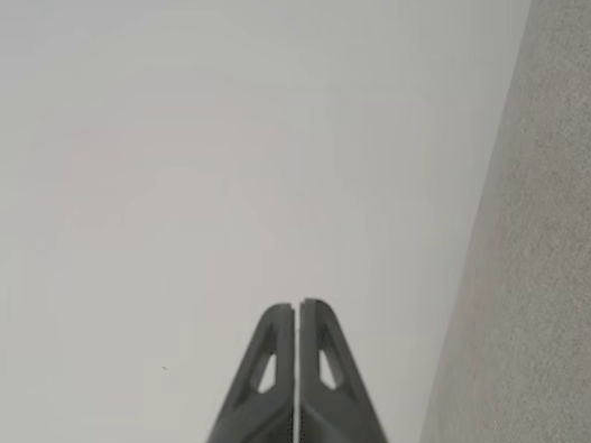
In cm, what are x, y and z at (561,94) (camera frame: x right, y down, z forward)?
(14.1, -6.7, 29.5)

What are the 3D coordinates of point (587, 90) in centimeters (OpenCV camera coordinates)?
(14.0, -6.3, 26.7)

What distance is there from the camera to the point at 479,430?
1.269ft

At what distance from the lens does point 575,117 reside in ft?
0.907

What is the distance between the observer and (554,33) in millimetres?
311

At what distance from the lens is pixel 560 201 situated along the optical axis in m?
0.287

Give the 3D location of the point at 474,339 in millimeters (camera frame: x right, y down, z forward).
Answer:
(132, 87, 411)

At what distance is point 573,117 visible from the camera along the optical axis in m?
0.279

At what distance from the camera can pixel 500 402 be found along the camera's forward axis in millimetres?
349

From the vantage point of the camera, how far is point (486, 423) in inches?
14.68

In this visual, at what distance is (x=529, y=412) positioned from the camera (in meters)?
0.304

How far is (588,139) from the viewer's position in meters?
0.261
